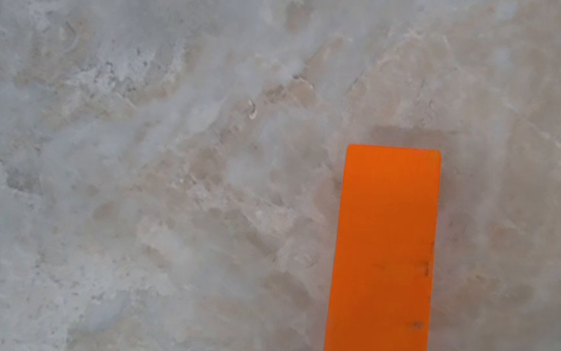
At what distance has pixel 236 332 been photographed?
0.143 metres

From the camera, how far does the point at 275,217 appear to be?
0.498ft

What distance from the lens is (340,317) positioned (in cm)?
12.2

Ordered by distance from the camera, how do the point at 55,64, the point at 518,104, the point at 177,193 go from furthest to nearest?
the point at 55,64 → the point at 177,193 → the point at 518,104

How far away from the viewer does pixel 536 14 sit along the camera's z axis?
14.9 cm

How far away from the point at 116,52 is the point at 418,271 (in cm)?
13.8

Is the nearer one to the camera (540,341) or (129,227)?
(540,341)

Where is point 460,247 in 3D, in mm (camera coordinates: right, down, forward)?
(59, 22, 132)

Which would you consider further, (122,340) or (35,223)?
(35,223)

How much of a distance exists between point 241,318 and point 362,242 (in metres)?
0.048

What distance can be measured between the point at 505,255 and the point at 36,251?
161 millimetres

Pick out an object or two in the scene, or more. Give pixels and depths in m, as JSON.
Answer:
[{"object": "short orange wooden block", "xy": [377, 314], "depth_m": 0.119}]

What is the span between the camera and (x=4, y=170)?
184 mm

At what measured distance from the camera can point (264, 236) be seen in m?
0.151

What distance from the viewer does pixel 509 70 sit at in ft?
0.479

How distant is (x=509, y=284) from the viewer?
0.124m

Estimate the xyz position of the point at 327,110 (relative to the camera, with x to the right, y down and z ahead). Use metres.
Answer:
(0.018, -0.021, 0.159)

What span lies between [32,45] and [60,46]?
0.012m
